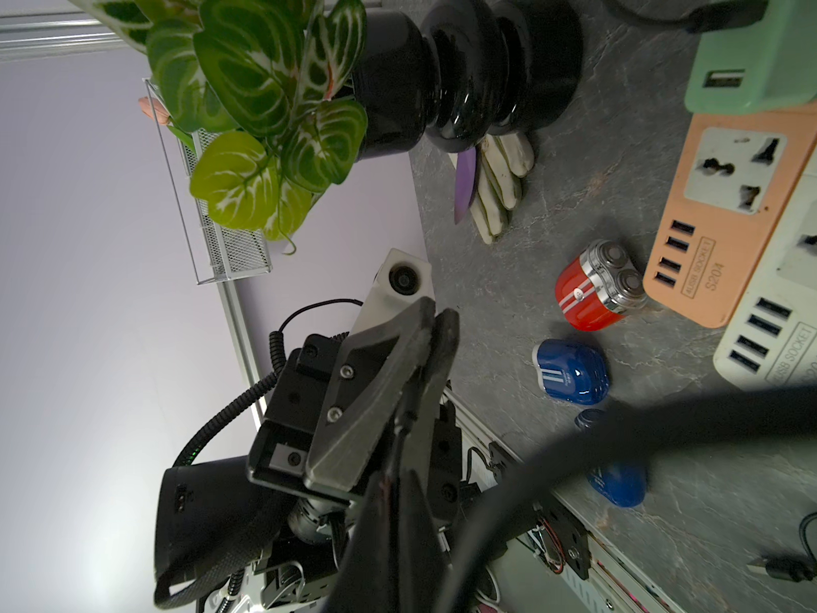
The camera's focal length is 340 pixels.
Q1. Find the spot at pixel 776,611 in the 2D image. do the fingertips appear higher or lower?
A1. higher

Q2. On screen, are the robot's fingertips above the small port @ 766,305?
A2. no

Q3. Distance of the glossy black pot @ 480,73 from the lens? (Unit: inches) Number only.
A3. 9.5

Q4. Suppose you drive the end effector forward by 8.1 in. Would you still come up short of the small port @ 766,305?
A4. no

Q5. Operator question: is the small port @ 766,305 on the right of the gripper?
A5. yes

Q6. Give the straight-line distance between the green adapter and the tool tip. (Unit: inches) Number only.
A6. 7.1

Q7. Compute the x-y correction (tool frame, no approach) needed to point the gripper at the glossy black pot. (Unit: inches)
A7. 2.4 right, 4.4 up

